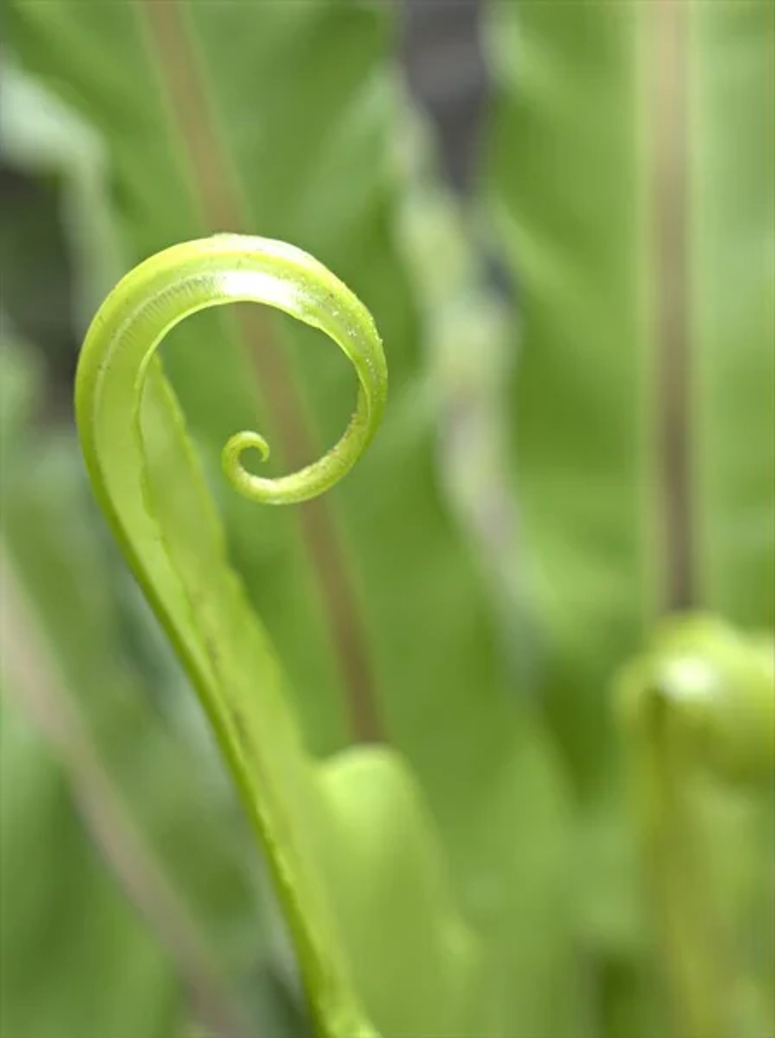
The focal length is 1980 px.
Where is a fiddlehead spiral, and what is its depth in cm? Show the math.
Location: (222, 286)
Endpoints: (121, 282), (381, 407)
Span in the image = √((381 - 121)² + (407 - 282)²) = 288 px
Actual span ≈ 3.8 cm
Distance = focal length · actual span / span in the image = 1980 · 3.8 / 288 = 26.1 cm
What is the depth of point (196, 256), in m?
0.258
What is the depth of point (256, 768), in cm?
29.0
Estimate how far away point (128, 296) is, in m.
0.261
